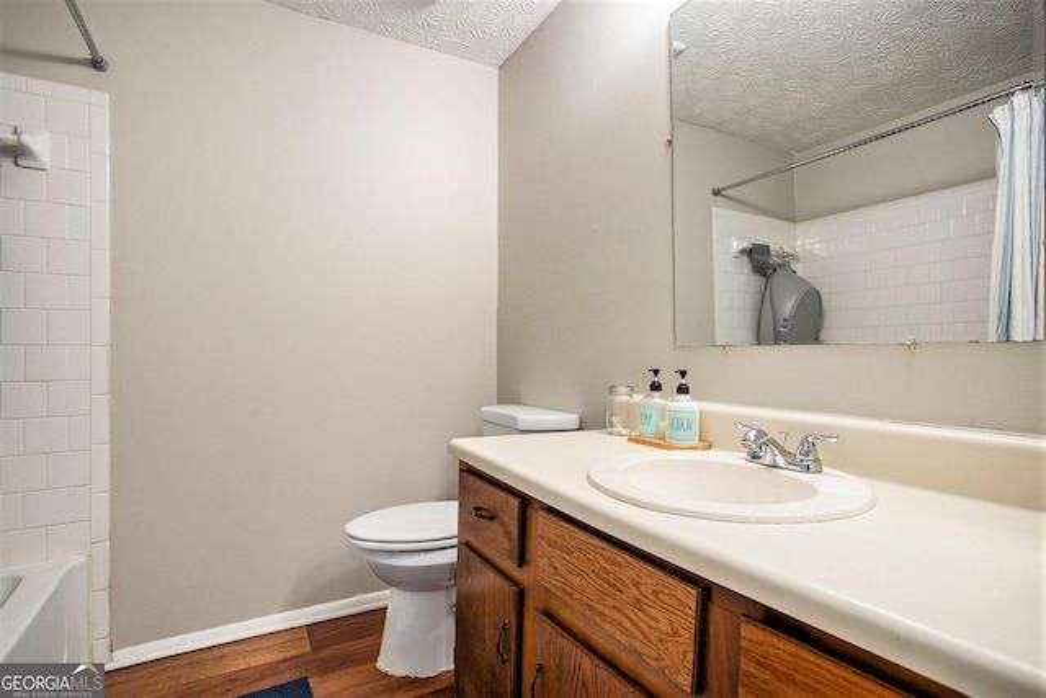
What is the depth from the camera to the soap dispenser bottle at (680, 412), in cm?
117.6
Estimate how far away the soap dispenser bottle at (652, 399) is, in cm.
128.6
